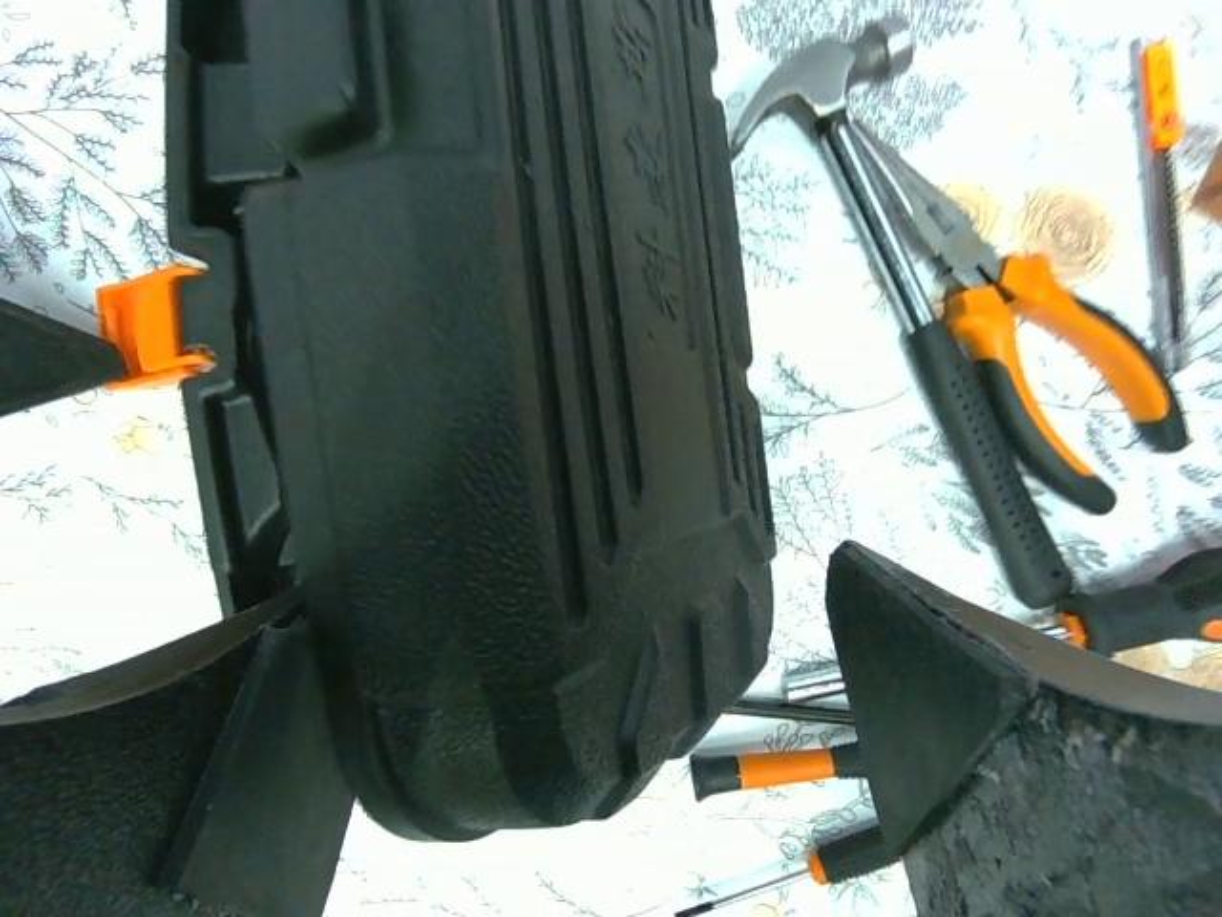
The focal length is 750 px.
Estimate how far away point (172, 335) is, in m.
0.242
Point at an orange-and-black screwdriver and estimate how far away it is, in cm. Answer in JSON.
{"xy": [770, 768], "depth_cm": 25.3}
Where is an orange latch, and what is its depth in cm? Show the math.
Position in the image: (138, 310)
Opposite edges: (149, 273), (161, 385)
Size in the image = sqrt((161 - 149)^2 + (385 - 273)^2) = 113 px
Physical size: about 3.7 cm
Distance from the camera = focal length * physical size / size in the image = 750 * 3.7 / 113 = 24.6 cm
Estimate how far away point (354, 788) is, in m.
0.111
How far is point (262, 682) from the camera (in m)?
0.089
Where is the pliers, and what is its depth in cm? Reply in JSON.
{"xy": [995, 291], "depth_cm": 25.7}
